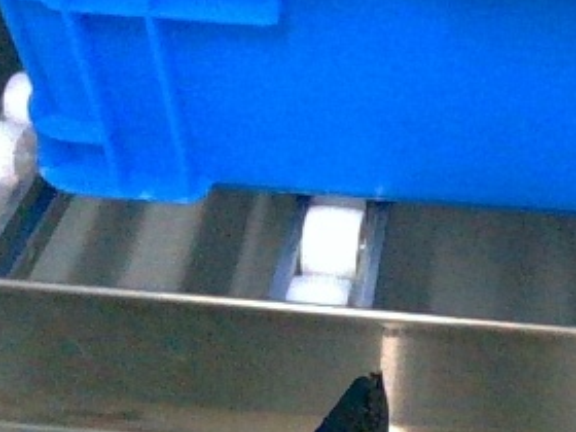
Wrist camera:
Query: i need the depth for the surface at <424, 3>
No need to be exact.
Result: 24 centimetres
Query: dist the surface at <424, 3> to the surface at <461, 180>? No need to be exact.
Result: 8 centimetres
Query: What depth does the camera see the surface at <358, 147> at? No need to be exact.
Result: 29 centimetres
